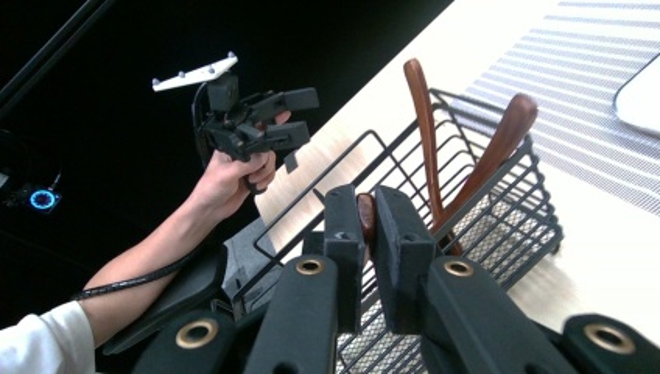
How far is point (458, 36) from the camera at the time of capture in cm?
49.2

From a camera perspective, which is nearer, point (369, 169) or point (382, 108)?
point (369, 169)

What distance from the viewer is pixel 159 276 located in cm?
44.4

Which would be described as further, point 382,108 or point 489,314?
point 382,108

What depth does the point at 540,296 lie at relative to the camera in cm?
24.3

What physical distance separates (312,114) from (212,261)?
867 millimetres

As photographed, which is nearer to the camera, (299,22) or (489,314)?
(489,314)

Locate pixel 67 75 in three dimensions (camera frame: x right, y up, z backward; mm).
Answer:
(-688, 292, -883)

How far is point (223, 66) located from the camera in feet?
1.189

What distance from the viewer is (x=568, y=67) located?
1.127ft

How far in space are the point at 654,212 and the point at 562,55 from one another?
203mm

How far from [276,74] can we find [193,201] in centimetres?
80.2

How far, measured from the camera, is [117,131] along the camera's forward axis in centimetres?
101.4

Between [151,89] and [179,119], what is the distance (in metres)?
0.117

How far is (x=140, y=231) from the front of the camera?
1227 mm

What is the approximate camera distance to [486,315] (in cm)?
5.4

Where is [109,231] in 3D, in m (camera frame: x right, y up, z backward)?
(-0.759, -0.155, -1.162)
